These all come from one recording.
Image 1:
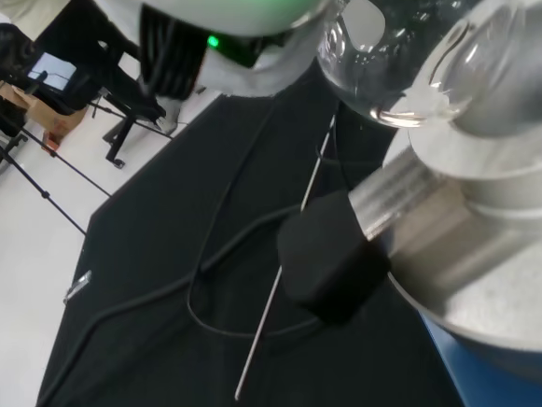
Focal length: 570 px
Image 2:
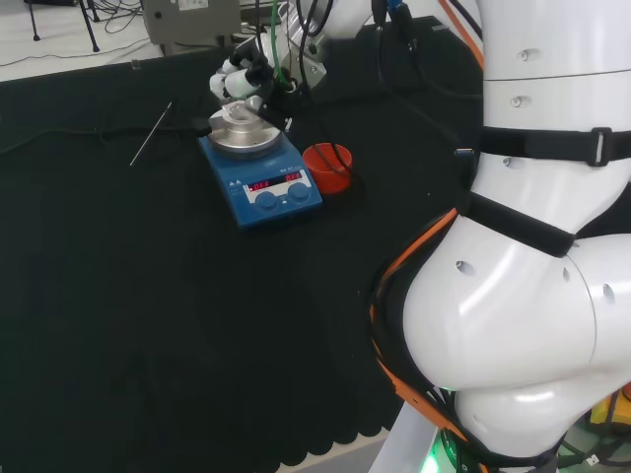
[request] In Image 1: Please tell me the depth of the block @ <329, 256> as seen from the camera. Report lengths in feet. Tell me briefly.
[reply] Its depth is about 0.6 ft.
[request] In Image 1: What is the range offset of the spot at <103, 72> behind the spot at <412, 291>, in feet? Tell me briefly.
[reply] Roughly 9.2 ft farther from the camera.
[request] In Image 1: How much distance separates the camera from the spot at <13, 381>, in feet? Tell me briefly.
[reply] The camera is 7.9 ft from the spot at <13, 381>.
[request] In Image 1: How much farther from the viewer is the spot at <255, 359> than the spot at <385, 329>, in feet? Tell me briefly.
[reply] Close to 0.2 ft.
